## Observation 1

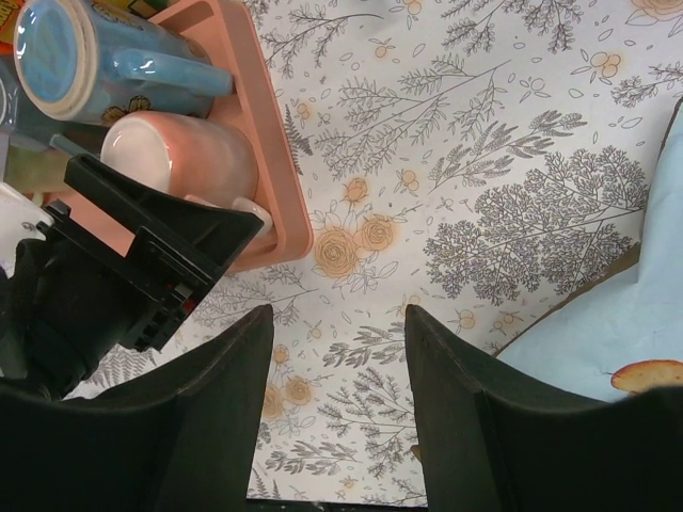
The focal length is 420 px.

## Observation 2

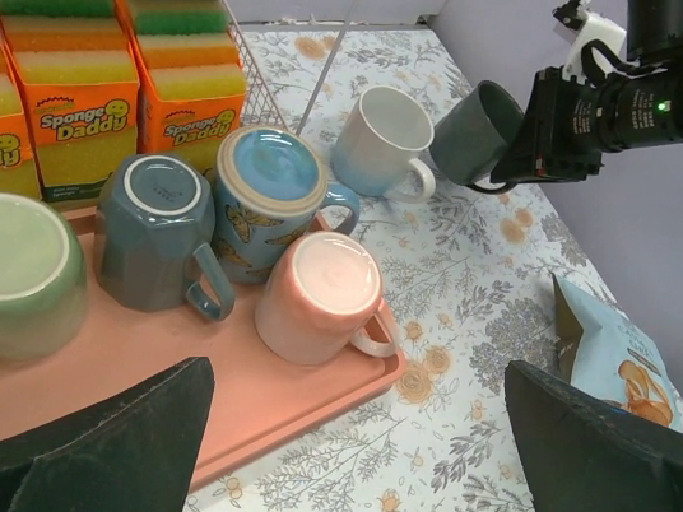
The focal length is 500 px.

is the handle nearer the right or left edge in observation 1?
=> left
